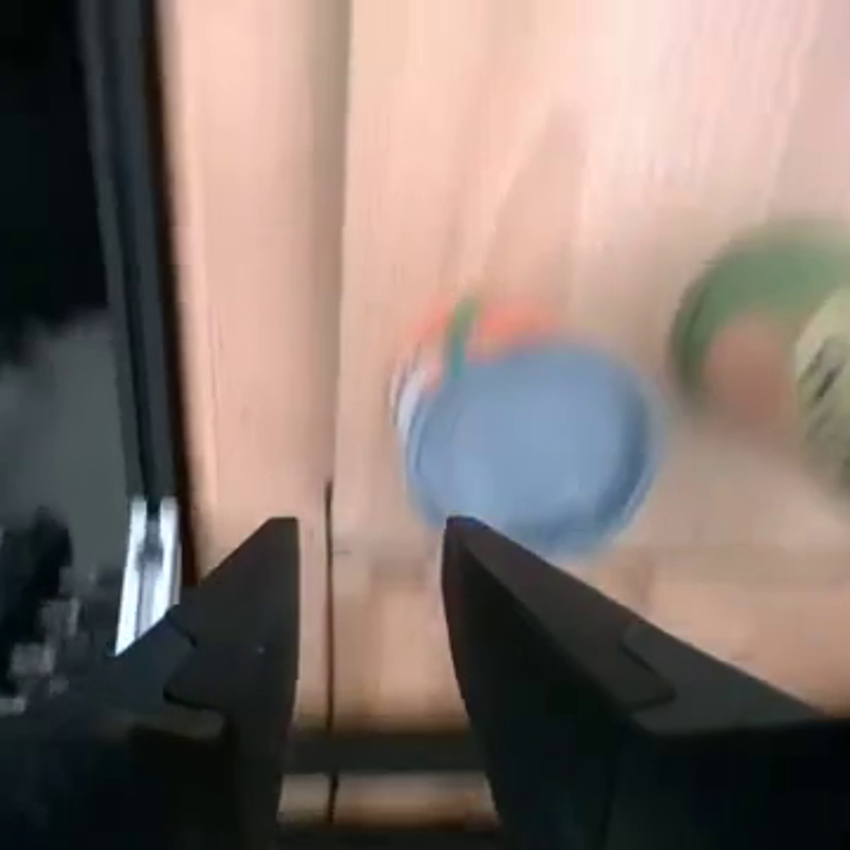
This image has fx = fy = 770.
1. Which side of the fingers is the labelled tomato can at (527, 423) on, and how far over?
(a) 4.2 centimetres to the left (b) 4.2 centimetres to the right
(b) 4.2 centimetres to the right
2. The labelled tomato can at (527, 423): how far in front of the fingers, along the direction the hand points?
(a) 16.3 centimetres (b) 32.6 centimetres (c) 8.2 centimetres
(c) 8.2 centimetres
